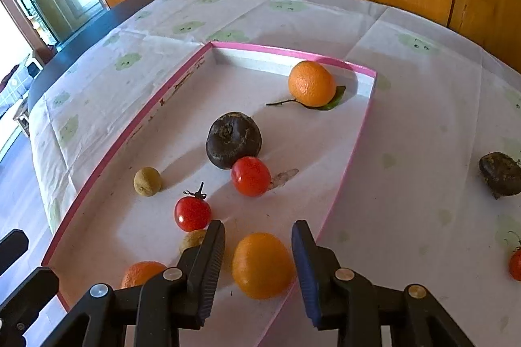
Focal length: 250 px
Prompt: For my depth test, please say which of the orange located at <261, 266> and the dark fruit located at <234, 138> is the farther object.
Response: dark fruit

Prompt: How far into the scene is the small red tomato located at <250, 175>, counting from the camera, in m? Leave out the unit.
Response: 0.161

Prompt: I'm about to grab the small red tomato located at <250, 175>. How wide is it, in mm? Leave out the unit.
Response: 27

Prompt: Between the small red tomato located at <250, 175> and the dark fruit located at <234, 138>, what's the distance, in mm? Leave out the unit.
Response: 34

